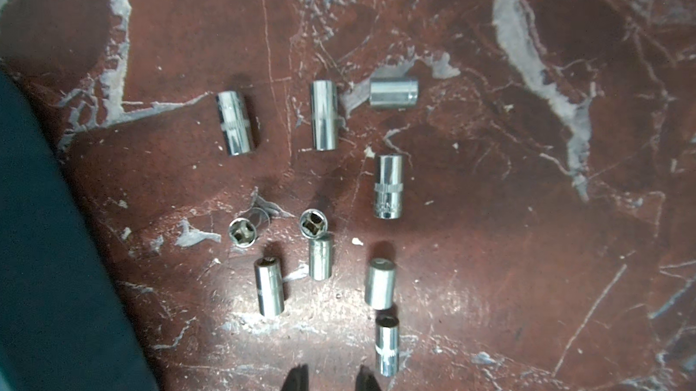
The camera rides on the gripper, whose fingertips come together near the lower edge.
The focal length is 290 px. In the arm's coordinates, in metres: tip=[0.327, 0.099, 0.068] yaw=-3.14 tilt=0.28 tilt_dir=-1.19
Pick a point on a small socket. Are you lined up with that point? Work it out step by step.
Small socket: at (313, 221)
Going straight down, the gripper lands at: (342, 295)
Error right in the image ≈ -0.011 m
Error up in the image ≈ 0.042 m
Image right, in the arm's axes = (cos(yaw), sin(yaw)) = (cos(-3.14), sin(-3.14)) = (-1.000, -0.002)
Image up, in the arm's axes = (-sin(yaw), cos(yaw)) = (0.002, -1.000)
Move = error right * image right + error up * image up = -0.011 * (-1.000, -0.002) + 0.042 * (0.002, -1.000) = (0.011, -0.042) m
New position = tip + move = (0.327, 0.099) + (0.011, -0.042) = (0.338, 0.057) m
Length of the move = sqrt(0.011^2 + (-0.042)^2) = 0.043 m
Lined up (within 0.02 m)? 0.043 >= 0.02, so no
